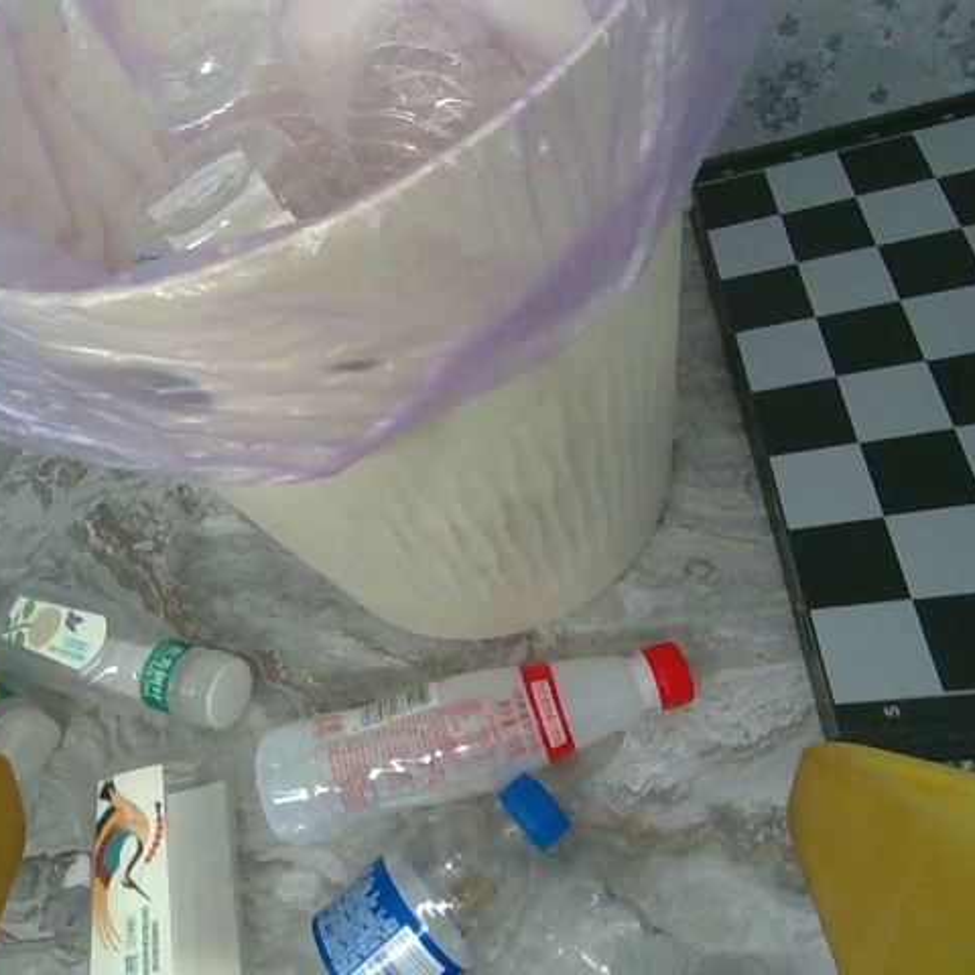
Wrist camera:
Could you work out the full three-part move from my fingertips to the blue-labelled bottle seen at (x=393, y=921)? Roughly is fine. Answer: 0 inches left, 9 inches down and 6 inches forward.
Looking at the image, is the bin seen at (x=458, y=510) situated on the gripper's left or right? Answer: Right.
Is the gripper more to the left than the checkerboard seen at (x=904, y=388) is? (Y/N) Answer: Y.
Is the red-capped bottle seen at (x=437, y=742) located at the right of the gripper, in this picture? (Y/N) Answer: Y.
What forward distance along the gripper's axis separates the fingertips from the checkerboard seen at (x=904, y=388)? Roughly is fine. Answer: 11 inches.
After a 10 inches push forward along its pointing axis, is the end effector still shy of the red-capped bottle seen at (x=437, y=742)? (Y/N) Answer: N.
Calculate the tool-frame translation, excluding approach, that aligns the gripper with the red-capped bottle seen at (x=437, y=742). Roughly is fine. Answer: 1 inch right and 7 inches down.
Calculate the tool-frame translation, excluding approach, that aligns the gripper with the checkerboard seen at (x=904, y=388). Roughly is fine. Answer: The gripper should go 10 inches right and 2 inches down.
